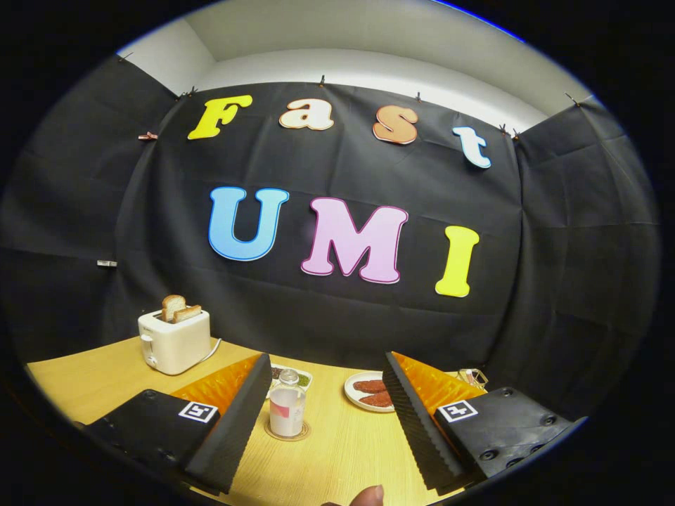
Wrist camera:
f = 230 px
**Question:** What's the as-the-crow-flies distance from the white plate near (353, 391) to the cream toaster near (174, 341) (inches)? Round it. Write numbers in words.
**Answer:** Nineteen inches

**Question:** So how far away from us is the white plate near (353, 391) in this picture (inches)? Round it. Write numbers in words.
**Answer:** Nineteen inches

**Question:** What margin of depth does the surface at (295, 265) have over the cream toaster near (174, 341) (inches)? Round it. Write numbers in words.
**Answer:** Fourteen inches

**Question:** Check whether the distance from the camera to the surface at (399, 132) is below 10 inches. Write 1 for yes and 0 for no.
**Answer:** 0

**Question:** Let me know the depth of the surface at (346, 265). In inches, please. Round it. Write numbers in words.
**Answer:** Thirty inches

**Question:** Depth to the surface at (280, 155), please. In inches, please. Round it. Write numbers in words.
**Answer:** Thirty-one inches

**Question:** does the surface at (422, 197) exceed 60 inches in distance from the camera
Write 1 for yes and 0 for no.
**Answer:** 0

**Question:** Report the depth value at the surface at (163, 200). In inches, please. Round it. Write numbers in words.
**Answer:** Thirty-one inches

